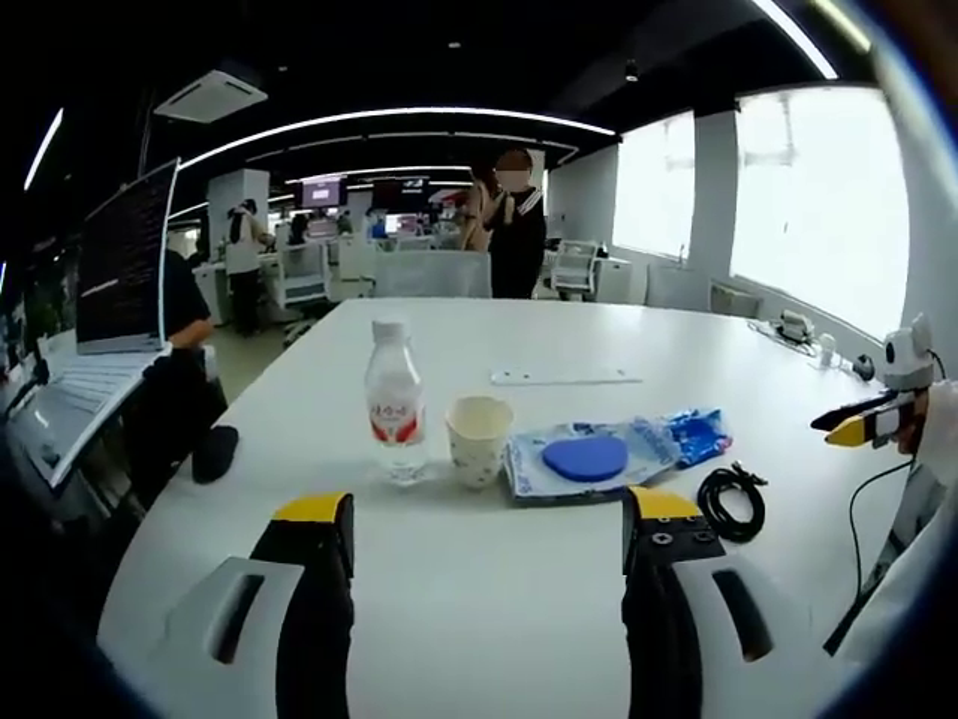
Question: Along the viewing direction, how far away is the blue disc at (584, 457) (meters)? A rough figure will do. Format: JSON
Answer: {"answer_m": 0.35}

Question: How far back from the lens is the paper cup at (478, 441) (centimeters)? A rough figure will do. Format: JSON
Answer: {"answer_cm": 28}

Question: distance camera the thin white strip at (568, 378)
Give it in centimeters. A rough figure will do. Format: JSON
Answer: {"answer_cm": 57}

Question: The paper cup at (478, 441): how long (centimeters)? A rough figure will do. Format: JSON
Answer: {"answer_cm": 9}

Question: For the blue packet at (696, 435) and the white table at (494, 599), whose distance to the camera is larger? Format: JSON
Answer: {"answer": "blue packet"}

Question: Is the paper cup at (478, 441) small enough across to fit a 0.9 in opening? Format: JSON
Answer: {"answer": false}

